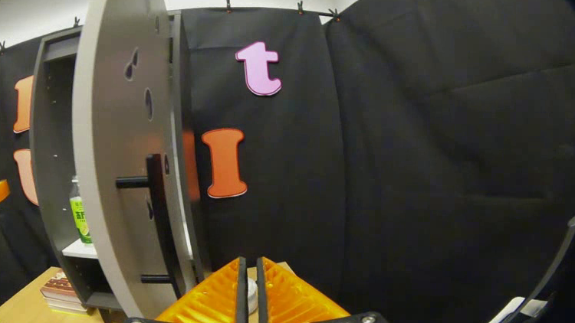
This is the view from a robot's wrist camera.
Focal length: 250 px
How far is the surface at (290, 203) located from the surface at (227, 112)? 21.6 in
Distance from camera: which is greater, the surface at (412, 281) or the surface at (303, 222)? the surface at (303, 222)
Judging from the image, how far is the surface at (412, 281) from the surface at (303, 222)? 23.7 in
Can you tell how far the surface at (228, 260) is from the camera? 40.1 in
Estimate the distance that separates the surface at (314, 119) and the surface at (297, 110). 3.9 in
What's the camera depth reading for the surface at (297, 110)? 44.6 in
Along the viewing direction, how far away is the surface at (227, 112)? 40.0 in
